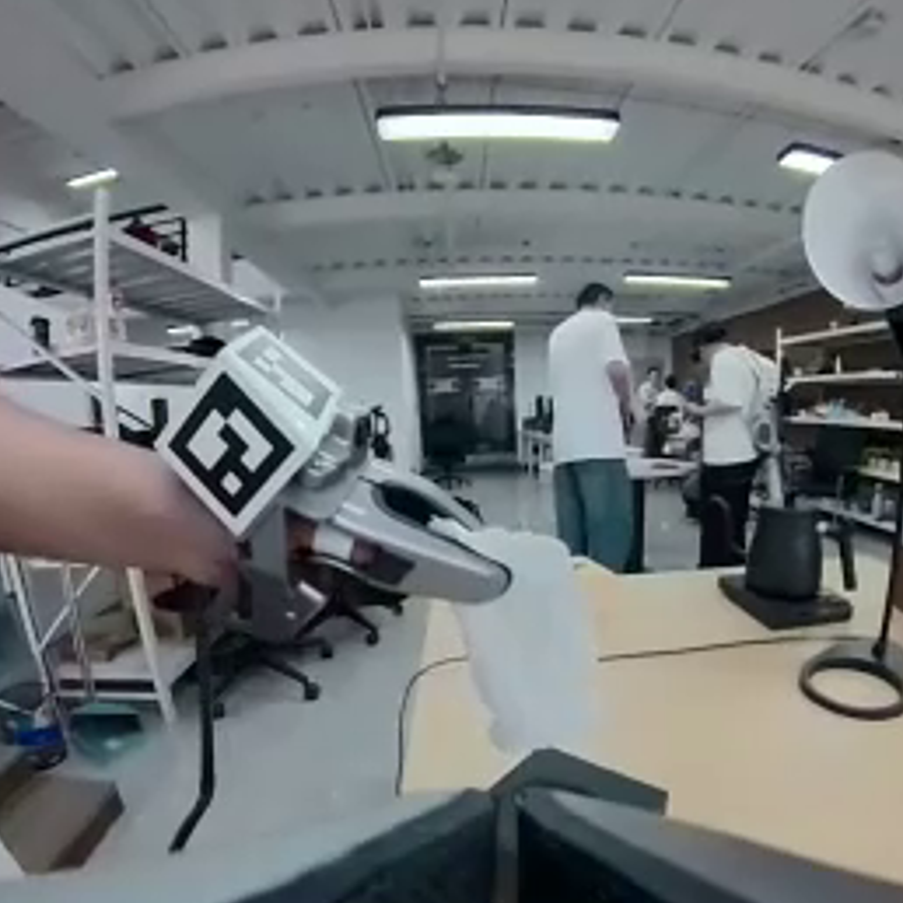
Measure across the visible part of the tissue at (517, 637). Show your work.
Physical size ≈ 7.8 cm
Opposite edges: (464, 645), (593, 628)
Size in pixels = √((593 − 464)² + (645 − 628)²) = 130 px
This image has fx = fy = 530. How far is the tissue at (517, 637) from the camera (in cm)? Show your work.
Depth = focal length × physical size ÷ size in pixels = 530 × 7.8 ÷ 130 = 31.8 cm
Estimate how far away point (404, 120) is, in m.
2.076
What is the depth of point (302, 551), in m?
0.272
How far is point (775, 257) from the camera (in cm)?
466.6
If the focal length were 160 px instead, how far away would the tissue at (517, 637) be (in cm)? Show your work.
Depth = focal length × physical size ÷ size in pixels = 160 × 7.8 ÷ 130 = 9.6 cm
